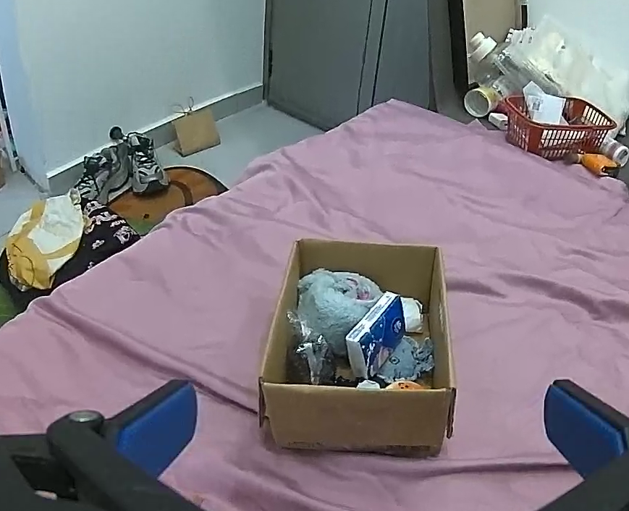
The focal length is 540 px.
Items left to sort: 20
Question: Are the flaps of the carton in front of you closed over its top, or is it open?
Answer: The carton is open at the top, so its contents can be seen.

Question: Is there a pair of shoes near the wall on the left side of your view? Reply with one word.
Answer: Yes

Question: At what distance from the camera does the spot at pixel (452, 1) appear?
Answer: The camera is 1008 millimeters from the spot at pixel (452, 1).

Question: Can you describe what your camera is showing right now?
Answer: A box of assorted items sits on a pinkish-purple sheet between two blue-padded gripper fingers, with shoes on the floor at the left and a red basket at the upper right.

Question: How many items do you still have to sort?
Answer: 20 items

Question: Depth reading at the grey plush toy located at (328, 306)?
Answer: Close to 526 millimeters.

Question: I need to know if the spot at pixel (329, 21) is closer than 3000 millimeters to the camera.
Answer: Yes.

